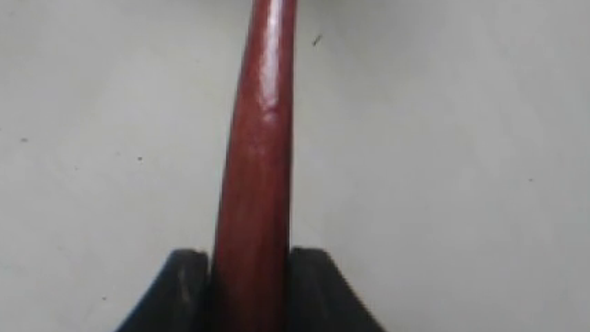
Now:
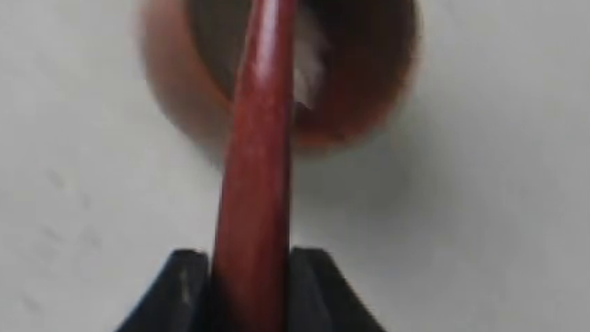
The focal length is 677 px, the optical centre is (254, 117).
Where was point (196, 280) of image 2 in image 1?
on the gripper
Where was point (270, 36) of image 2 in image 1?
moved
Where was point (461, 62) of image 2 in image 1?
out of view
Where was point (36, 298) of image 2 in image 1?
out of view
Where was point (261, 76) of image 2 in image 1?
moved
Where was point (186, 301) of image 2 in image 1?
on the gripper
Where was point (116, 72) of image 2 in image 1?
out of view
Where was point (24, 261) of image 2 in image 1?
out of view
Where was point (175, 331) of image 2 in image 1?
on the gripper
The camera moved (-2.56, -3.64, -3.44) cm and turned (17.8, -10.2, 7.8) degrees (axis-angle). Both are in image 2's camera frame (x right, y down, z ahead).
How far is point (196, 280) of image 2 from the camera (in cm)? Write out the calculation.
Same point in image 1: it moves with the camera, so can't triangulate
Depth ≈ 10.1 cm
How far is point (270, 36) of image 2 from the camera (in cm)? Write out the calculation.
Same point in image 1: it moved, so can't triangulate
Depth ≈ 11.2 cm
